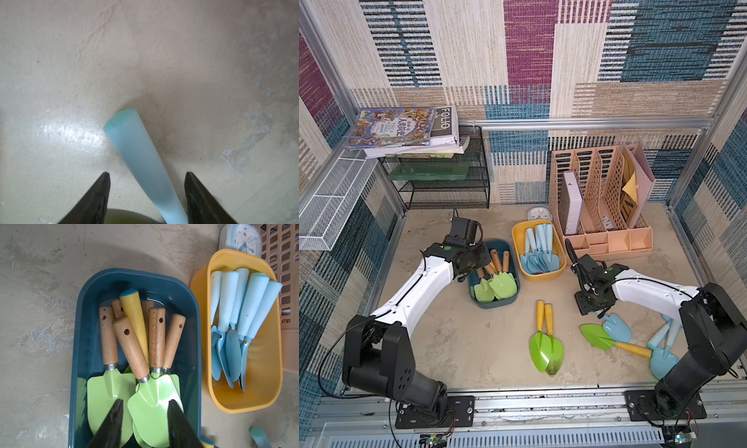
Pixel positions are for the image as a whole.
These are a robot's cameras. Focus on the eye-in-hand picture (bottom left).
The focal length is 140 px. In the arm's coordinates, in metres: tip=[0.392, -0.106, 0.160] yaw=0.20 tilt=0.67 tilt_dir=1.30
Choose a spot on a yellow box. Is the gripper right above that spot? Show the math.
Yellow box: pixel (274, 357)
Spot straight below the gripper: (120, 372)
Offset right in the image ≈ 0.274 m
Offset up in the image ≈ 0.017 m
Image right, in the arm's axes = (cos(yaw), sin(yaw)) = (cos(0.20), sin(0.20)) = (0.980, 0.199)
Image up, in the arm's axes = (-sin(yaw), cos(yaw)) = (-0.199, 0.980)
Move = offset right · image right + offset up · image up = 0.274 · (0.980, 0.199) + 0.017 · (-0.199, 0.980) = (0.265, 0.071) m
Goal = tip + move = (0.392, -0.106) + (0.265, 0.071) = (0.657, -0.035) m
Distance to move = √(0.265² + 0.071²) = 0.274 m
Lined up (within 0.02 m)? 0.274 ≥ 0.02, so no
